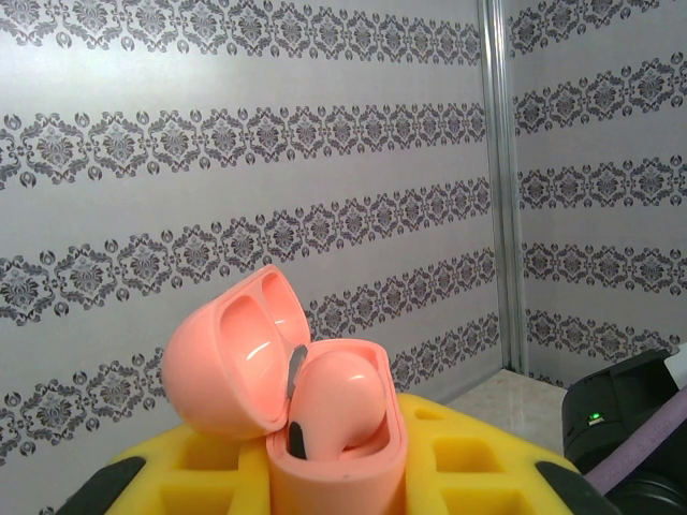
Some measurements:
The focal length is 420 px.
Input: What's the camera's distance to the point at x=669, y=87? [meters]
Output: 0.568 metres
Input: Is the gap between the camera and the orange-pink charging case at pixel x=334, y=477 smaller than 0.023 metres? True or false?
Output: false
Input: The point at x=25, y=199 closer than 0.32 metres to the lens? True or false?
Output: false
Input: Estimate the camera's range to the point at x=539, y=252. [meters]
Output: 0.780 metres
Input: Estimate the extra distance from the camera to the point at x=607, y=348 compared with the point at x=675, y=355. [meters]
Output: 0.514 metres
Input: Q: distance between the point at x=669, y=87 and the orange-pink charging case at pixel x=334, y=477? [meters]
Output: 0.734 metres
